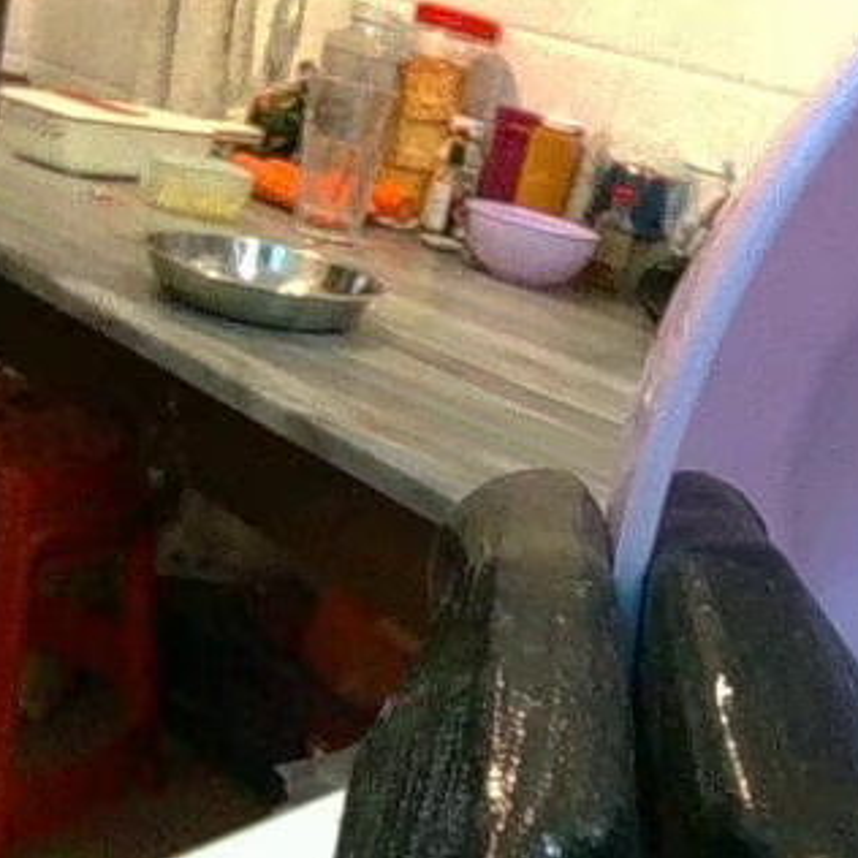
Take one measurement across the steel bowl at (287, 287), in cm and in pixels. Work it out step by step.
True size ~ 13.3 cm
Opposite edges: (151, 256), (366, 306)
Size in the image = sqrt((366 - 151)**2 + (306 - 256)**2) = 221 px
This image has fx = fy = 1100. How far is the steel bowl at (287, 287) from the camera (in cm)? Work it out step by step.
Depth = focal length * true size / size in the image = 1100 * 13.3 / 221 = 66.2 cm
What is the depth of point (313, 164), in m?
0.97
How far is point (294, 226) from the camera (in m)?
1.05
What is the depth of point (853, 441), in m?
0.12
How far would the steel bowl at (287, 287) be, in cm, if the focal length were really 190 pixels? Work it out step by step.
Depth = focal length * true size / size in the image = 190 * 13.3 / 221 = 11.4 cm
